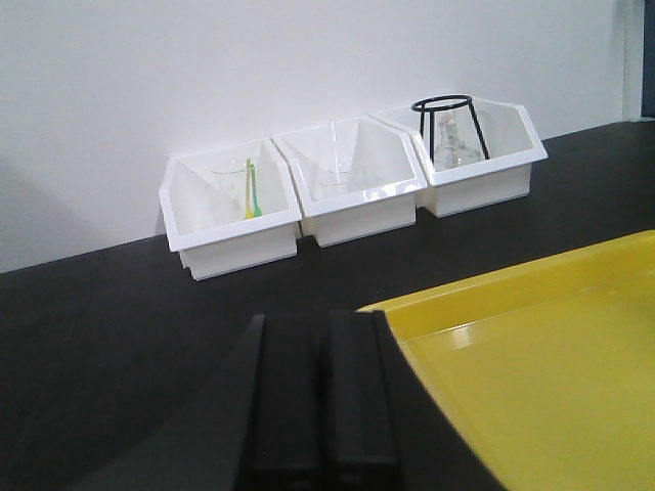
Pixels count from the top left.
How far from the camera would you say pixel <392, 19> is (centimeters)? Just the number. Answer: 75.4
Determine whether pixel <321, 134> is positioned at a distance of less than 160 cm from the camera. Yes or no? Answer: Yes
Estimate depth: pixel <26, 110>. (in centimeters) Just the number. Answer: 68.5
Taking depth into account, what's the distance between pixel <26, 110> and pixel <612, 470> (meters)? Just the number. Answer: 0.745
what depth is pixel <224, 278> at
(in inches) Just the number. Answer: 23.3
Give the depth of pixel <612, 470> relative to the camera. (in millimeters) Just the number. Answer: 280
